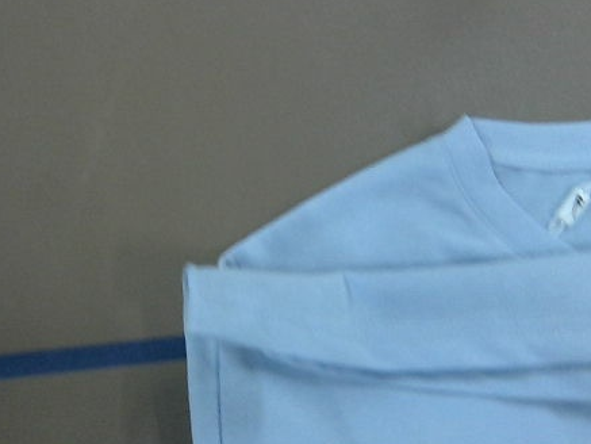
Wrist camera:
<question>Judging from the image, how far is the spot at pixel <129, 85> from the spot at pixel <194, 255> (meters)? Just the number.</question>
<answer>0.085</answer>
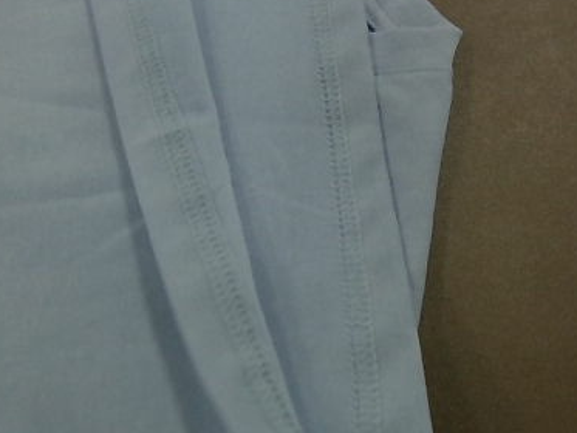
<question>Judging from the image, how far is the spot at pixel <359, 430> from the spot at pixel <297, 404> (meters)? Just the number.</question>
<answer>0.019</answer>
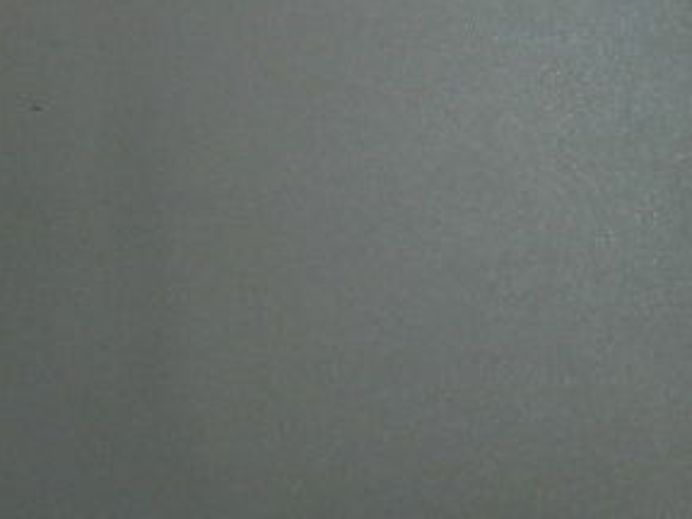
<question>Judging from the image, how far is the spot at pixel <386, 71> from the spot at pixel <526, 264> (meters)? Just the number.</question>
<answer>0.069</answer>
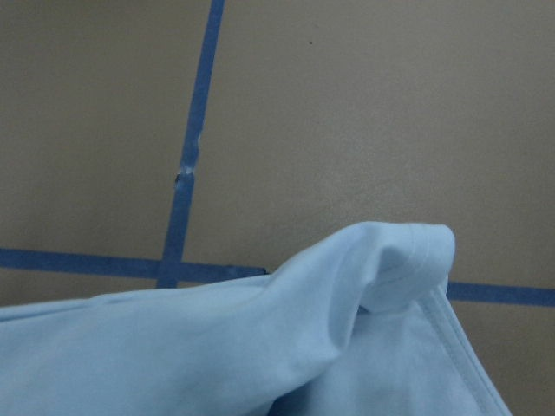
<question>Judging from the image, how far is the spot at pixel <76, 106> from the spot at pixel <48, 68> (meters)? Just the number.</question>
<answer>0.042</answer>
